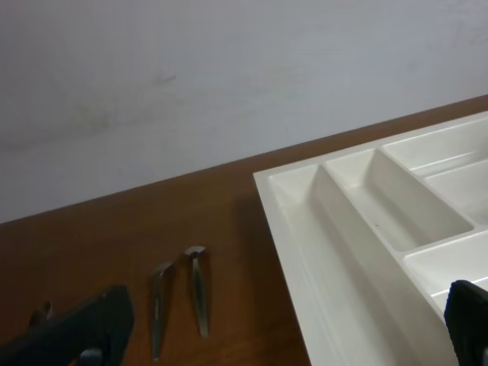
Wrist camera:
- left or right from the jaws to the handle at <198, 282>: left
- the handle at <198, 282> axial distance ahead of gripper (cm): 20.3
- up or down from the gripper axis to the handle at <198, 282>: down
